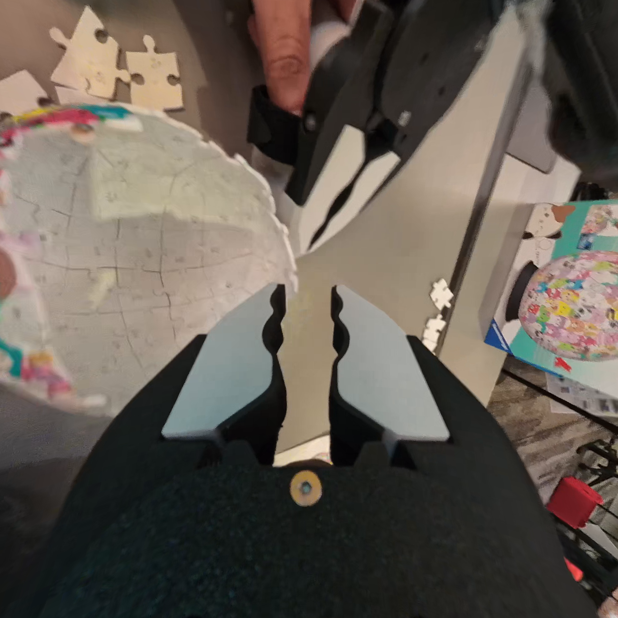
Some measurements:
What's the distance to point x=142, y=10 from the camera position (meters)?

It's about 0.142 m away.

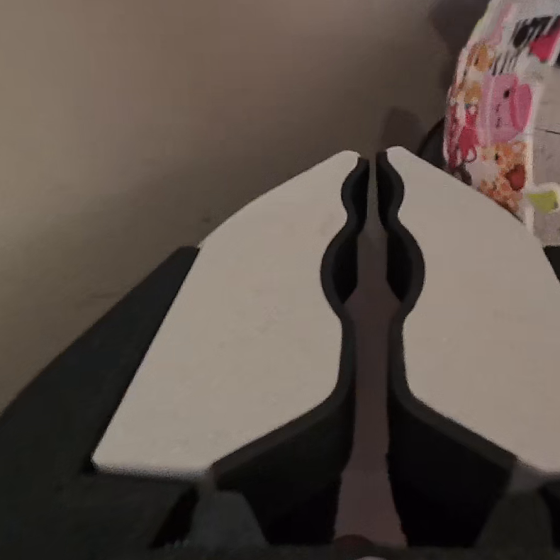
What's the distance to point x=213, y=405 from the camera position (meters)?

It's about 0.075 m away.

